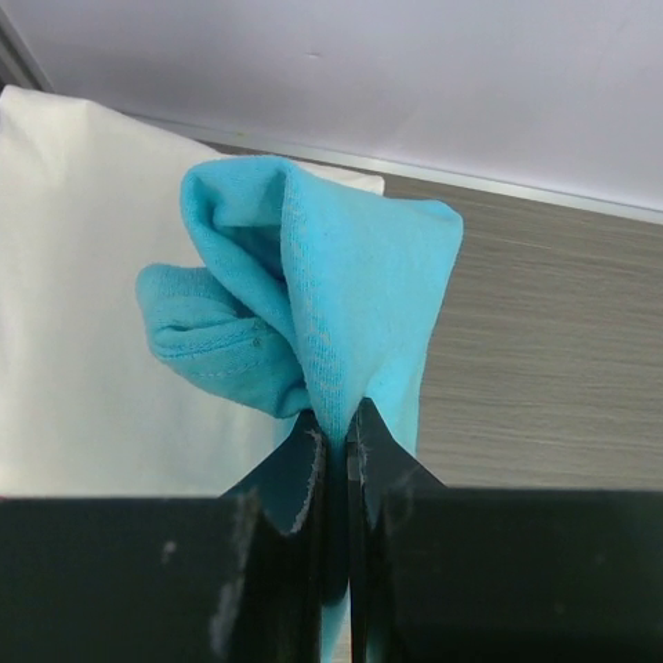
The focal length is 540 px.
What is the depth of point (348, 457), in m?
0.094
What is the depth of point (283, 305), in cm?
13.6
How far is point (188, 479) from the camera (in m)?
0.302
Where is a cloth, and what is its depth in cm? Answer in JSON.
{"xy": [312, 307], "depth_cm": 12.4}
